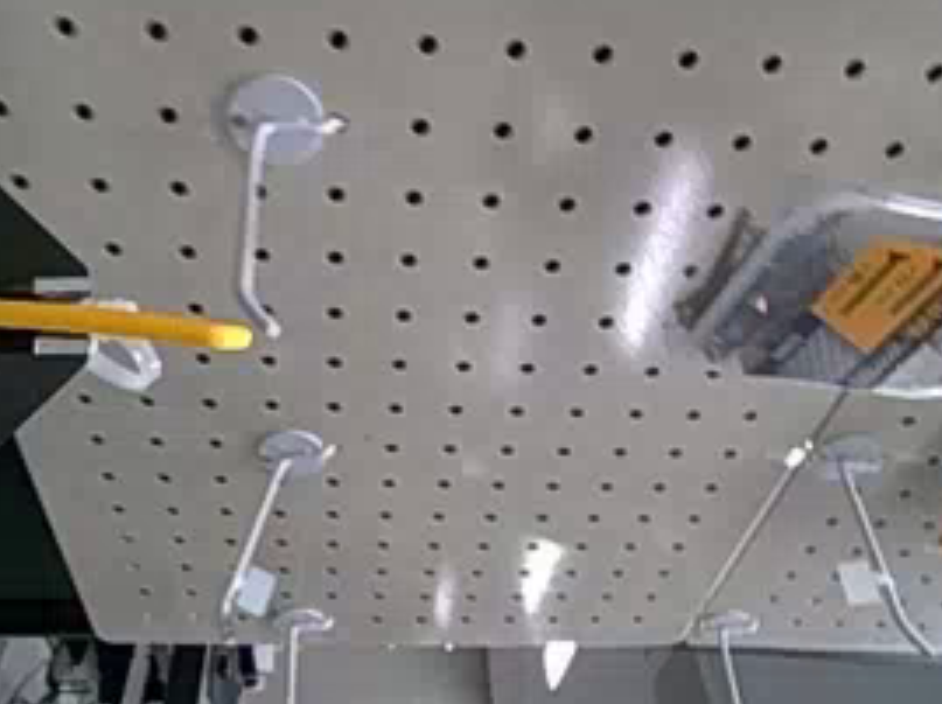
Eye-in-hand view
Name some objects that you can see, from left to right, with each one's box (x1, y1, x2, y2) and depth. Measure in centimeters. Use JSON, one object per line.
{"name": "white metal hook", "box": [217, 431, 336, 641], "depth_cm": 37.8}
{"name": "white metal hook", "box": [224, 74, 347, 340], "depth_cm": 26.2}
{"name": "white metal hook", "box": [823, 434, 935, 658], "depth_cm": 39.1}

